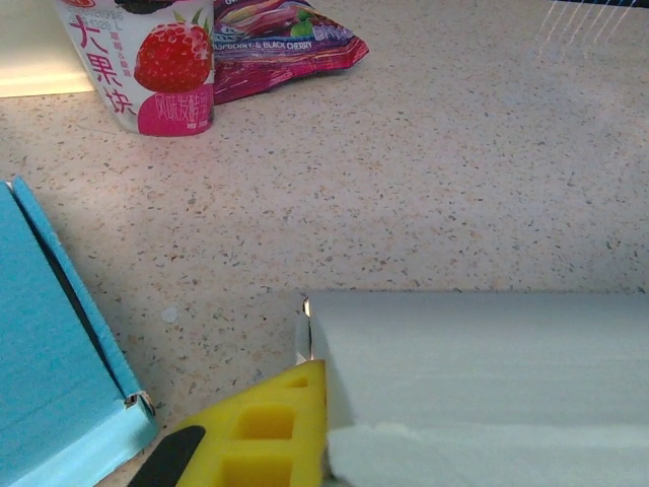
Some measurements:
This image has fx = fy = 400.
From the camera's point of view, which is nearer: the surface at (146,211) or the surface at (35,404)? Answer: The surface at (35,404)
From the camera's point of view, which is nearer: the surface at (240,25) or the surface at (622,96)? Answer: The surface at (240,25)
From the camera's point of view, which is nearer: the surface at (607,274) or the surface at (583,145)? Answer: The surface at (607,274)
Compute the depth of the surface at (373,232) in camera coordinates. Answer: 225 millimetres
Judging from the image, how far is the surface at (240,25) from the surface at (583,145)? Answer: 279 millimetres
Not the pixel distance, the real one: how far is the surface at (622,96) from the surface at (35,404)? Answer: 469 millimetres
